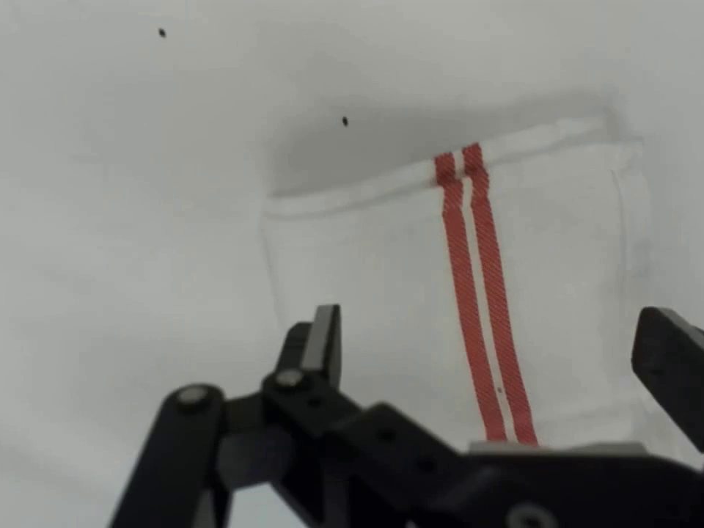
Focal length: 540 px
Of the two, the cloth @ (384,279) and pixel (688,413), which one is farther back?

the cloth @ (384,279)

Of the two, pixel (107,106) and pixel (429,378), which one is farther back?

pixel (429,378)

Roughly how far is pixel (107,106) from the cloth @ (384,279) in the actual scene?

13.6cm

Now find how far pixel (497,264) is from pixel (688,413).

13.2cm

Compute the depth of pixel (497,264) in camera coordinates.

25.5cm

